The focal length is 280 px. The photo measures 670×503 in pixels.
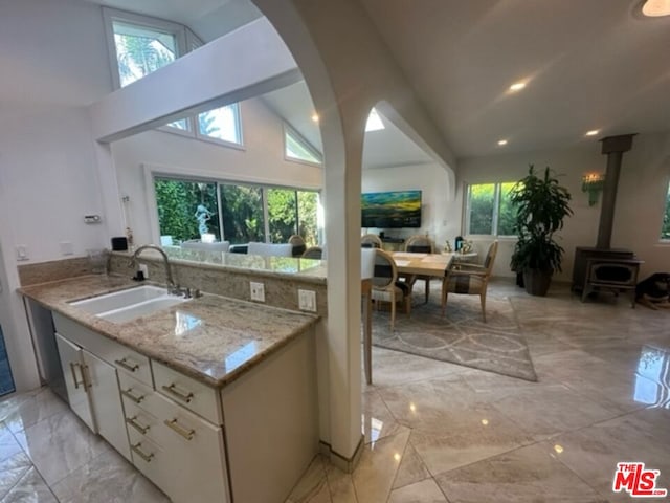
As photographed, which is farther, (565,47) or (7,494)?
(565,47)

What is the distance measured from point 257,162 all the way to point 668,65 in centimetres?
504

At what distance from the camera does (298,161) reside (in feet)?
19.9

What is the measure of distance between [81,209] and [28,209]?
1.11 feet

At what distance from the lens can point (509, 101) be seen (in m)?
3.00

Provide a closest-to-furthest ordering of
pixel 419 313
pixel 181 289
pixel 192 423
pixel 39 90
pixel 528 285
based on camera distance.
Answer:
pixel 192 423 → pixel 181 289 → pixel 39 90 → pixel 419 313 → pixel 528 285

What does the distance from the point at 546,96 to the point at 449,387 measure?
3096mm

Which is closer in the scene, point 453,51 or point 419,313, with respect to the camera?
point 453,51

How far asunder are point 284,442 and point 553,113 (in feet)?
14.4

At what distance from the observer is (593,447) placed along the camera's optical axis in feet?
5.35

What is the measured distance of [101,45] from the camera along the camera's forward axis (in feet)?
9.29

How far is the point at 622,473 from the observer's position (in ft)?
4.89

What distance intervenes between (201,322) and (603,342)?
3.81 metres

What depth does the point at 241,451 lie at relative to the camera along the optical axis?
1104mm

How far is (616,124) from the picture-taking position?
374cm

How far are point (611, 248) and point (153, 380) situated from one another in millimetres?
6065

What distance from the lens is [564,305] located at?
157 inches

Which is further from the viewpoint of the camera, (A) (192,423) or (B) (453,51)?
(B) (453,51)

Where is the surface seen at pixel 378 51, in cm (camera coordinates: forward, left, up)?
(161, -25, 116)

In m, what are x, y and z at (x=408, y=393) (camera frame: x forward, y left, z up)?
(2.16, -0.58, -1.11)

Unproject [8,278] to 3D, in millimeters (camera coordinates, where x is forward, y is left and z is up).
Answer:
(2160, 2545, -208)

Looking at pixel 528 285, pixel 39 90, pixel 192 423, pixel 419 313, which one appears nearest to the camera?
pixel 192 423

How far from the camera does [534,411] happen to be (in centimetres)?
194
